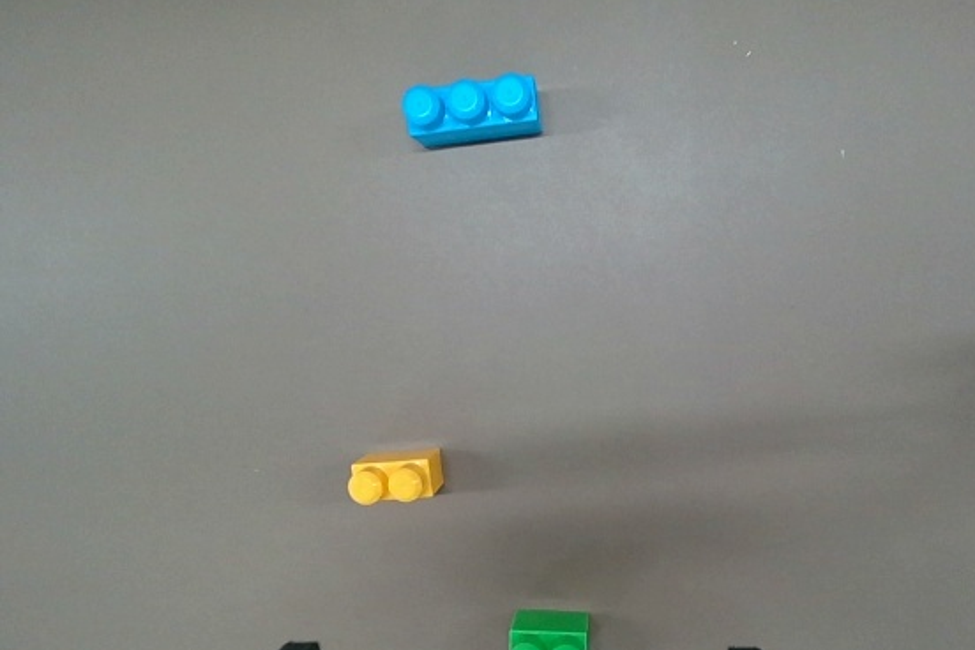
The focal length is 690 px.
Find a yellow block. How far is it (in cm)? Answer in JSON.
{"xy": [410, 474], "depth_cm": 52.1}
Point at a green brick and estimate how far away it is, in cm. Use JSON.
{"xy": [551, 640], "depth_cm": 54.7}
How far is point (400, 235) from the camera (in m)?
0.542
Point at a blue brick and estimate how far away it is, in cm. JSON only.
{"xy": [465, 112], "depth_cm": 47.8}
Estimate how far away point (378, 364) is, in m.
0.560
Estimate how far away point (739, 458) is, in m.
0.558
